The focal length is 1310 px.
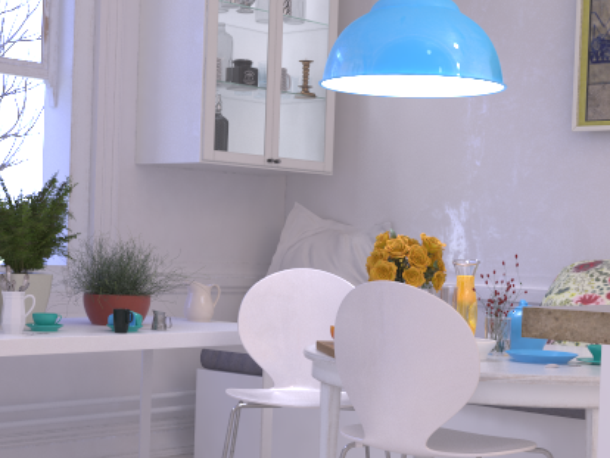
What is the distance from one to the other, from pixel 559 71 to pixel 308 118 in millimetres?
1099

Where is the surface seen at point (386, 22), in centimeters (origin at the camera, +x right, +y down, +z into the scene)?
(23, -59, 379)

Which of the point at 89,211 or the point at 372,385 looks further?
the point at 89,211

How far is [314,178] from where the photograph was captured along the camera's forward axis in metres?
6.05

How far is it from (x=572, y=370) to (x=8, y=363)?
97.7 inches

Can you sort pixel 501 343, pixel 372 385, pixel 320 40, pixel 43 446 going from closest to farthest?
1. pixel 372 385
2. pixel 501 343
3. pixel 43 446
4. pixel 320 40

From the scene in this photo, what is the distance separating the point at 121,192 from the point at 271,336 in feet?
4.50

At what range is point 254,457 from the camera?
5232 mm

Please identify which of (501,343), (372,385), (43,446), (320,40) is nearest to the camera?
(372,385)

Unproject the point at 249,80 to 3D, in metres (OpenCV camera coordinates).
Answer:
(-0.23, -0.61, 5.40)

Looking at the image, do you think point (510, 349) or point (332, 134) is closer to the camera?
point (510, 349)

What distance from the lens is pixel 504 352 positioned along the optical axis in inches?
145

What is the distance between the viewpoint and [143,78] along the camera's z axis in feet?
17.8

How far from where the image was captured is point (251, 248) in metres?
6.00

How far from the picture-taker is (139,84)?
5455mm

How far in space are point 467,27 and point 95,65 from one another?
200cm

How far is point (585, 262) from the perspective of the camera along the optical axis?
4.91 meters

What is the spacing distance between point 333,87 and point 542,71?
1453 millimetres

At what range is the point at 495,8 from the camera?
17.8ft

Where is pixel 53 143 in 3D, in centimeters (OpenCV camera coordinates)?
(-102, -35, 532)

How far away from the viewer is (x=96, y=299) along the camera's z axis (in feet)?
14.7

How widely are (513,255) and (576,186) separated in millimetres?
392

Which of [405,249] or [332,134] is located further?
[332,134]
